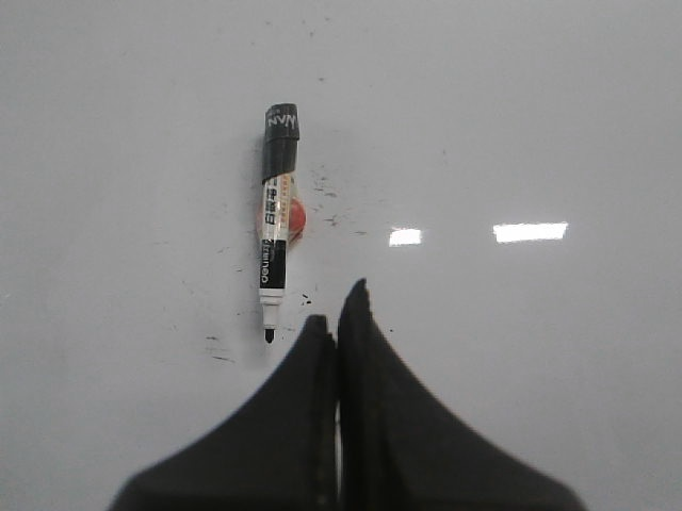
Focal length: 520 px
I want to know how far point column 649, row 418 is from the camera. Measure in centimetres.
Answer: ~30.9 centimetres.
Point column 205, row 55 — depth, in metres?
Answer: ~0.339 metres.
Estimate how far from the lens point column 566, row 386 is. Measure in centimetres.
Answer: ~31.2 centimetres.
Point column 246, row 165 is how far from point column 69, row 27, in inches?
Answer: ~5.9 inches.
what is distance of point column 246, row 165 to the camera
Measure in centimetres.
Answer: ~33.1 centimetres.
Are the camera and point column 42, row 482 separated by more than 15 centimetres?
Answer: Yes.
